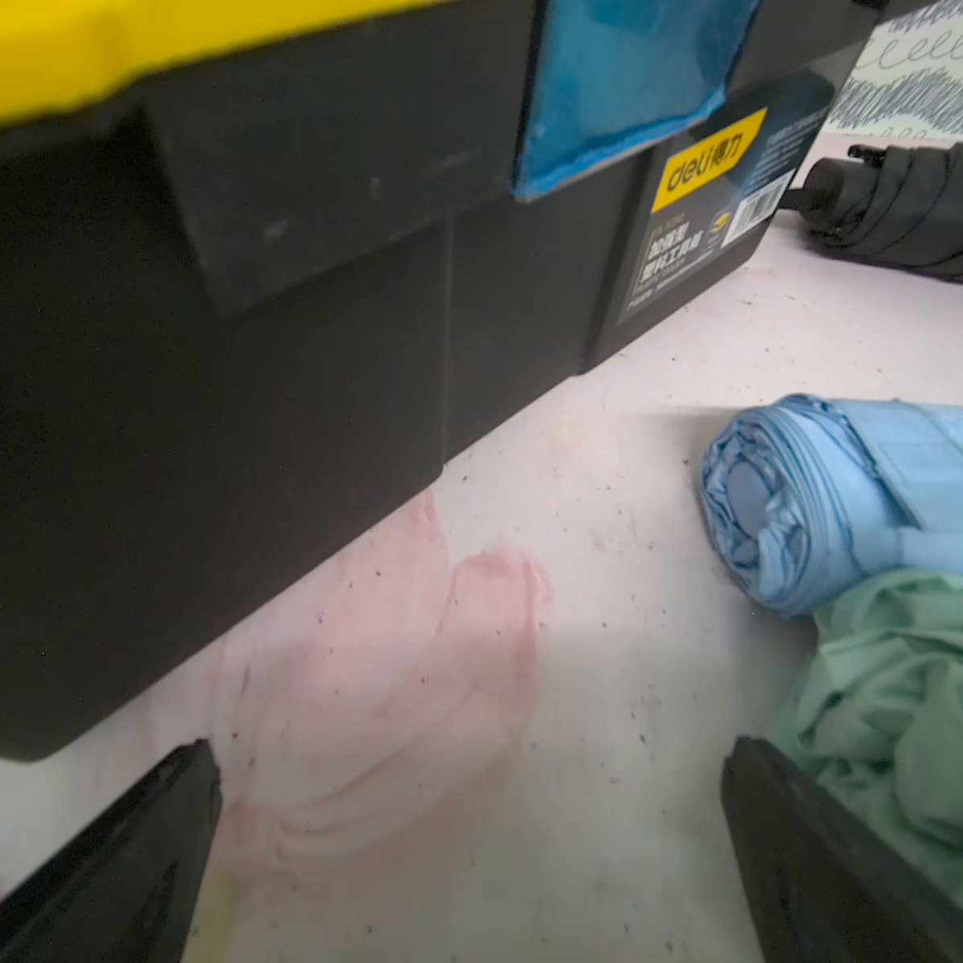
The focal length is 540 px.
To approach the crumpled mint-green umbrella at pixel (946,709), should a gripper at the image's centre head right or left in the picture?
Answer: right
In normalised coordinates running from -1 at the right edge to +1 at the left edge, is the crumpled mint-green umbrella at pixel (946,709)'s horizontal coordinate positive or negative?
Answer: negative
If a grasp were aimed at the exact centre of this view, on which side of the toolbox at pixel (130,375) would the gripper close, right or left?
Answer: right
